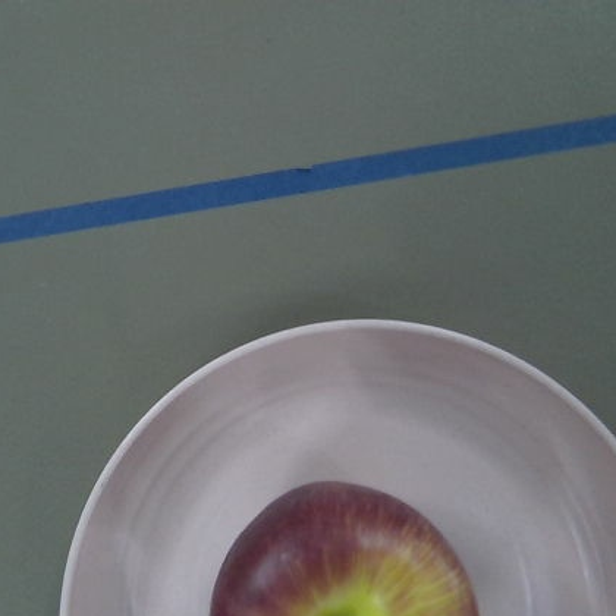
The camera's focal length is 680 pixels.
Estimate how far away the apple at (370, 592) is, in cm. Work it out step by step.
True size ≈ 7.1 cm
Endpoints: (213, 592), (471, 592)
Size in pixels = 471 - 213 = 258 px
Depth = focal length * true size / size in pixels = 680 * 7.1 / 258 = 18.7 cm
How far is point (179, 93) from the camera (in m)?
0.26
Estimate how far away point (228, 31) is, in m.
0.26
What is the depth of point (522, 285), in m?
0.24
